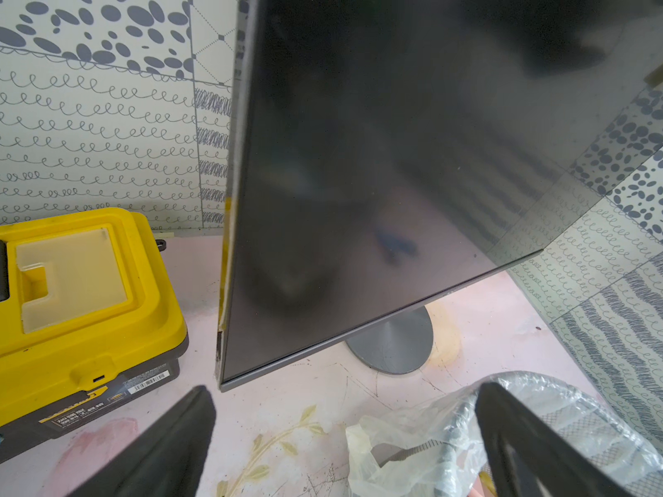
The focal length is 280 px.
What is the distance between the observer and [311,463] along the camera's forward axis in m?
0.379

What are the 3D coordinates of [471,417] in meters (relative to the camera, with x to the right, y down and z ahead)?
(0.099, 0.111, 0.193)

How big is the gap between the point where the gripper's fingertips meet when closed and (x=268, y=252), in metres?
0.069

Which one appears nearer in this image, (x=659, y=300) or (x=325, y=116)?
(x=325, y=116)

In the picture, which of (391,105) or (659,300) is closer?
(391,105)

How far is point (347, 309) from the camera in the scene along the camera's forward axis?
24.4 centimetres

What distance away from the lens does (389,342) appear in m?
0.508

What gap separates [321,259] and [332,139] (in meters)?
0.074

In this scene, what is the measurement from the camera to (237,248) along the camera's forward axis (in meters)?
0.122

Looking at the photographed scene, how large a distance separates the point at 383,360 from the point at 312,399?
135mm

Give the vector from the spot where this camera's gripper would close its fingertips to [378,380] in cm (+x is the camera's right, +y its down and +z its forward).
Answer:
(7.4, 15.9, 37.4)

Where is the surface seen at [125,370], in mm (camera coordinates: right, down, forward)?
(-194, 108, 278)

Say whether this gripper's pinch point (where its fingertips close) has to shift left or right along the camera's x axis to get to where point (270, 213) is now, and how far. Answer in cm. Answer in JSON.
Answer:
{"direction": "left", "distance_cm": 3.0}

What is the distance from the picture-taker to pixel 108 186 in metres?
0.475

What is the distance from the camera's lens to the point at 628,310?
58.7 centimetres

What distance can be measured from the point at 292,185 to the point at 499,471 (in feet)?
0.365

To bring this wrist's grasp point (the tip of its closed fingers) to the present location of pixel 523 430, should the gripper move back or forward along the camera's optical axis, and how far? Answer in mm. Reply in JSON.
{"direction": "back", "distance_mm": 24}

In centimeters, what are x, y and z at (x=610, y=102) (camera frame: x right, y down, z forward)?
(21.4, -10.4, 20.0)

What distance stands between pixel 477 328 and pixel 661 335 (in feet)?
1.195

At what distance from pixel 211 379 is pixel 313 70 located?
1.413 feet

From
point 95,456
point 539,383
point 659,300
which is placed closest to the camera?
point 539,383

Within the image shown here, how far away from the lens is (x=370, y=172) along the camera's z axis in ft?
0.413

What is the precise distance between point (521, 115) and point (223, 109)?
41.3cm

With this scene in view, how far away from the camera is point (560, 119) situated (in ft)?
0.589

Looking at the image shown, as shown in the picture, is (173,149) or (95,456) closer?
(95,456)

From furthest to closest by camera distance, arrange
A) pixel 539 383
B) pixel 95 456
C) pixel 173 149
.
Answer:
pixel 173 149
pixel 95 456
pixel 539 383

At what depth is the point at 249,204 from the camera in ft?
0.352
